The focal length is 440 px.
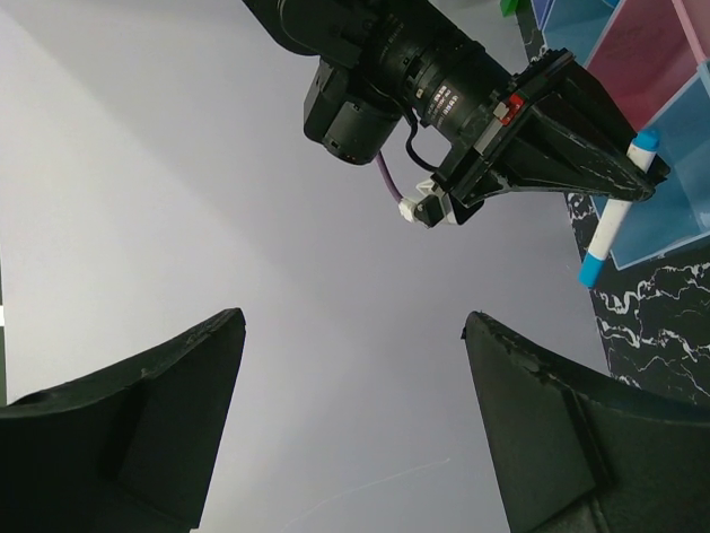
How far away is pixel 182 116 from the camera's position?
67.5 centimetres

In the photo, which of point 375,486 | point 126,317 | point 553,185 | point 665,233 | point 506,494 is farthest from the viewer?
point 126,317

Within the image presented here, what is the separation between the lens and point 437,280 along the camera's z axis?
2.060ft

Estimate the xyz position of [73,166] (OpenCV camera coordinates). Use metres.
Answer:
(-0.435, -0.155, 0.679)

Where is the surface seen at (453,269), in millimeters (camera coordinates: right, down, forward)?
(140, 4, 627)

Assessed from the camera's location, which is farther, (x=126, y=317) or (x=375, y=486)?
(x=126, y=317)

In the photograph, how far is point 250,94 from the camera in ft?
2.226

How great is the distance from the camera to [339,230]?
25.64 inches

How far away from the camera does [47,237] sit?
67.5 cm

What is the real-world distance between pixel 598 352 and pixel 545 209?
20.9 centimetres

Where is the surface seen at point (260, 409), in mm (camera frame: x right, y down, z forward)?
(-136, 205, 633)

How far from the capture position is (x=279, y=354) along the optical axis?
2.099ft

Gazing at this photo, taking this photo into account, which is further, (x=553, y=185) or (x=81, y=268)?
(x=81, y=268)

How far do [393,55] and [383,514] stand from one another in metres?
0.574

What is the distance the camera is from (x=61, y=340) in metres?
0.655

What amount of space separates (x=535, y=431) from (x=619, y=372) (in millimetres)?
554

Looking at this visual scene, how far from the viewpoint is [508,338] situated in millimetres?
118

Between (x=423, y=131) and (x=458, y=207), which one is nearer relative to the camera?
(x=458, y=207)

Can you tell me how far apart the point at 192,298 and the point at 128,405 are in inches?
23.89

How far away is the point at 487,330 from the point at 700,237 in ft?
0.628

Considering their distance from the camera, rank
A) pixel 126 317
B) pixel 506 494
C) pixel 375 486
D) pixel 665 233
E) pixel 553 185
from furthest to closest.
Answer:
pixel 126 317
pixel 375 486
pixel 665 233
pixel 553 185
pixel 506 494

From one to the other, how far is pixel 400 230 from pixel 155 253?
36.5cm

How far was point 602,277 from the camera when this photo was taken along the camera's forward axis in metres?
0.546
